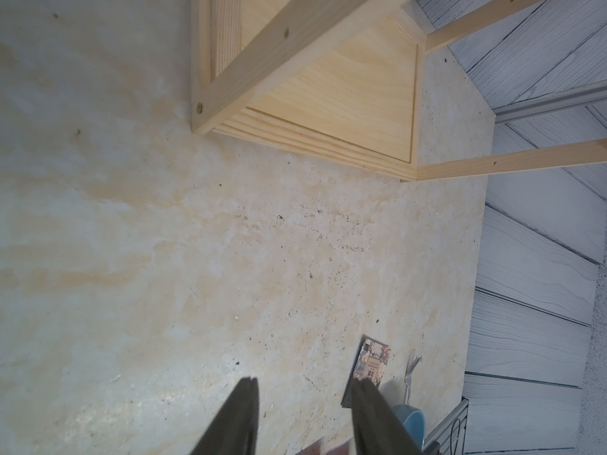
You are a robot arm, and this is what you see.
> Pixel (600, 204) is how far from the camera?
about 548 millimetres
> Depth to pixel (364, 158), please.
about 286 millimetres
> Between pixel (113, 213) and pixel (589, 185), how far is it?
about 835 millimetres
> Of pixel (113, 213) and pixel (589, 185), which one is farther from the camera?
pixel (589, 185)
> So how far away from us is pixel (153, 79) in this picture?
about 170 millimetres
> which is nearer, pixel (123, 309) or pixel (571, 220)
pixel (123, 309)
